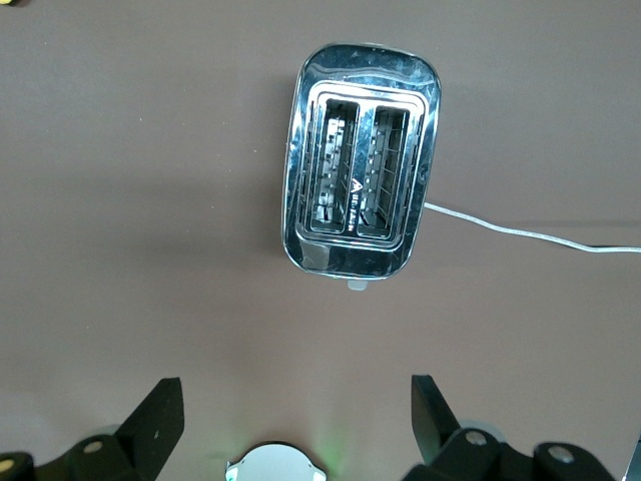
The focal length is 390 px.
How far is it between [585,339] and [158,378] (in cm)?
74.6

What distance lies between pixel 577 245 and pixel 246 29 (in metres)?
0.602

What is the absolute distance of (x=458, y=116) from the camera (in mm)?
568

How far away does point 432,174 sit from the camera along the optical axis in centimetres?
59.0

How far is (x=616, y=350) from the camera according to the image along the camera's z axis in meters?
0.669

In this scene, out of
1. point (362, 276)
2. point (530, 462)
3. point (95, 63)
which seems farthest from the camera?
point (95, 63)

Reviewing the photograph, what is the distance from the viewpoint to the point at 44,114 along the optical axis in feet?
1.828

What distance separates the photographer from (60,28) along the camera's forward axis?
0.534 m

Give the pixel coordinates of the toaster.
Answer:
(364, 200)

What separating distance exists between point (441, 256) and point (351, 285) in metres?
0.196

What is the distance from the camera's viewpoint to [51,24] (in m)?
0.533

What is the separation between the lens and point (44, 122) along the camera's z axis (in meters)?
0.560

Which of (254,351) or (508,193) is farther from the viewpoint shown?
(254,351)

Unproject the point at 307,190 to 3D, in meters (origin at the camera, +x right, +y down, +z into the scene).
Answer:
(-0.016, -0.055, 0.419)

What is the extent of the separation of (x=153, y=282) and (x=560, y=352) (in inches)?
27.66

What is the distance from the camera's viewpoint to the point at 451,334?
2.165 feet

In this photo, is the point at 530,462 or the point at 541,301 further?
the point at 541,301

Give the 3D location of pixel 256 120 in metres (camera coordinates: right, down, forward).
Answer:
(-0.097, -0.178, 0.568)
